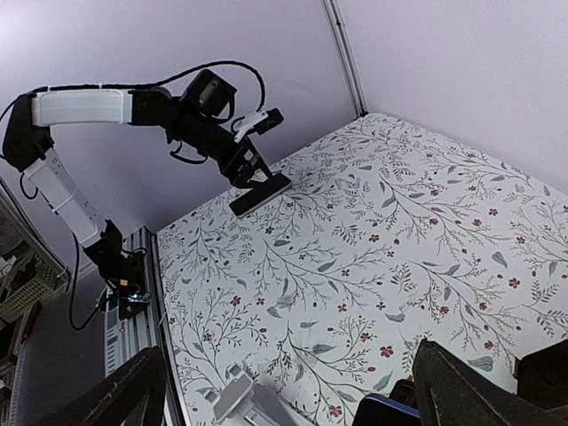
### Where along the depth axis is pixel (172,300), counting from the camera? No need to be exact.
Roughly 53cm.

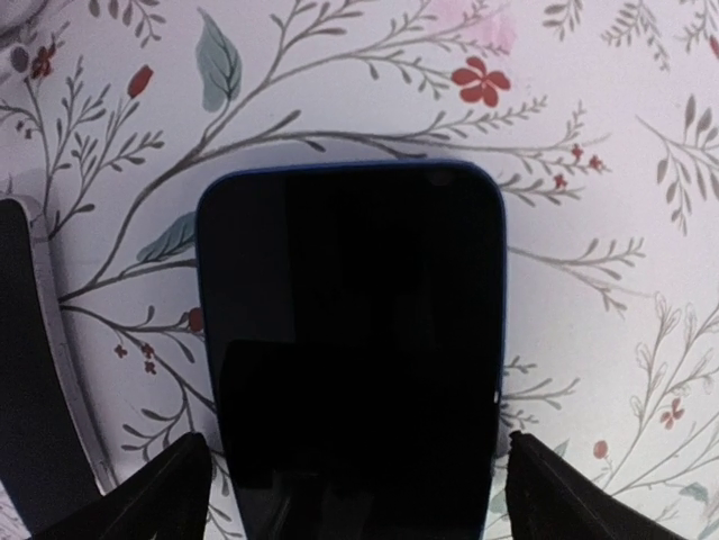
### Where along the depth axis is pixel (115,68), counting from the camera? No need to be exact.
Roughly 9cm.

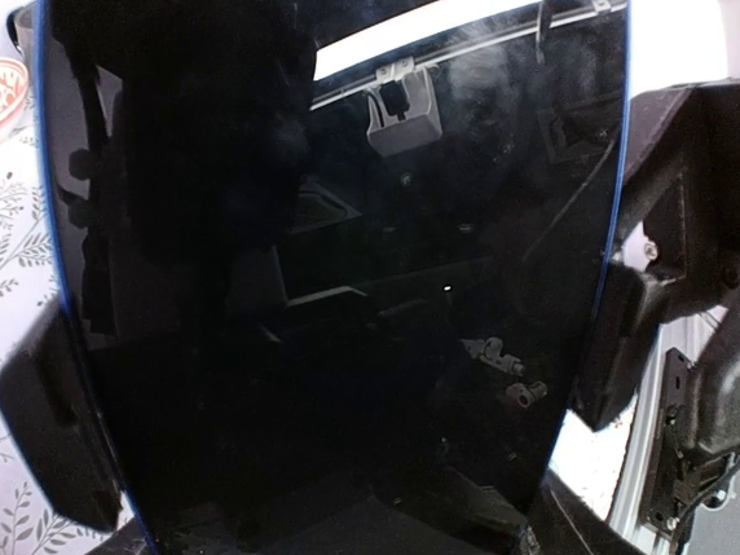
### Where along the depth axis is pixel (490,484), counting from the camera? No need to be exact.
Roughly 7cm.

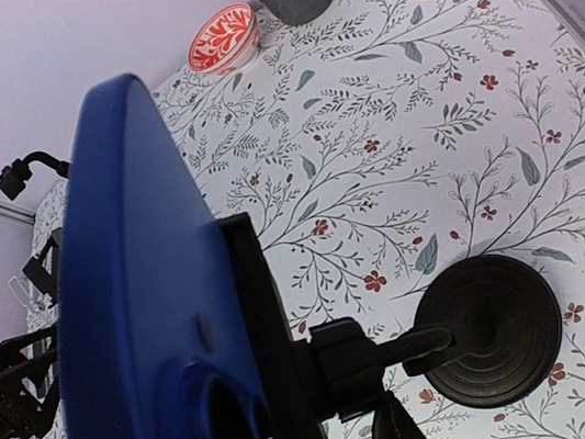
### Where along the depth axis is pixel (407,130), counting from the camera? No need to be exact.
Roughly 32cm.

